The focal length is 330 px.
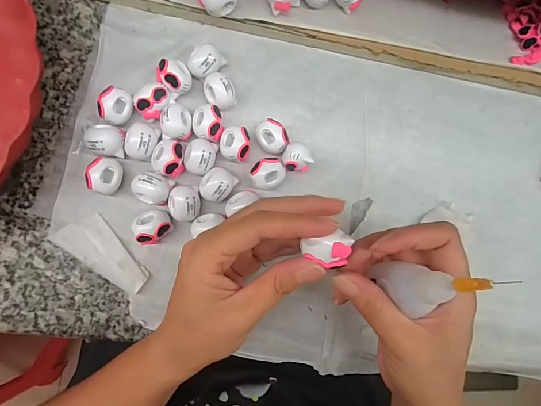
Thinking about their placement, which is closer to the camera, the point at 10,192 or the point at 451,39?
the point at 10,192

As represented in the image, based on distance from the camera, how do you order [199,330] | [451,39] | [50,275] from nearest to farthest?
1. [199,330]
2. [50,275]
3. [451,39]

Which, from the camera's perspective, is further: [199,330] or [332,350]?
[332,350]

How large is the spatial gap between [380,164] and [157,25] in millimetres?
203

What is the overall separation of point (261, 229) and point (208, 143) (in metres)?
0.099

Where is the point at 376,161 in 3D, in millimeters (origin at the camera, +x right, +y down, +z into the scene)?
(84, -32, 256)

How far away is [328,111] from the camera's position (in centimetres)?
25.9

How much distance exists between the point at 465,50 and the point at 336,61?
0.104m

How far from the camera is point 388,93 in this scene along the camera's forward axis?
0.264 meters

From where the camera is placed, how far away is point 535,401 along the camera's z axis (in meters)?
1.569

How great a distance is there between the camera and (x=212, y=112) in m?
0.231

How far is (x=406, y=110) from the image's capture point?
0.265 metres

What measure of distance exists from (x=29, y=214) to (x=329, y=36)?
255 millimetres

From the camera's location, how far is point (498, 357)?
0.258 m

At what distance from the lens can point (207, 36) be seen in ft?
0.838

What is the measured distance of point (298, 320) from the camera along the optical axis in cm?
24.5

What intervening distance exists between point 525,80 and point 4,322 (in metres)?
0.433

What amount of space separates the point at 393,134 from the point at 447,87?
0.063m

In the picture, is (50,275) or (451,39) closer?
(50,275)

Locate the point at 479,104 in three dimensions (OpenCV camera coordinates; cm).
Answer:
(17.8, -8.3, 27.3)

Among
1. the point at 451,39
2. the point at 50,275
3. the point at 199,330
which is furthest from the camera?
the point at 451,39

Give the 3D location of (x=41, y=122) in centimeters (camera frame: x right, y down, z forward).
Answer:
(-16.4, -5.8, 23.8)

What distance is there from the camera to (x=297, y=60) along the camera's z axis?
0.259 m
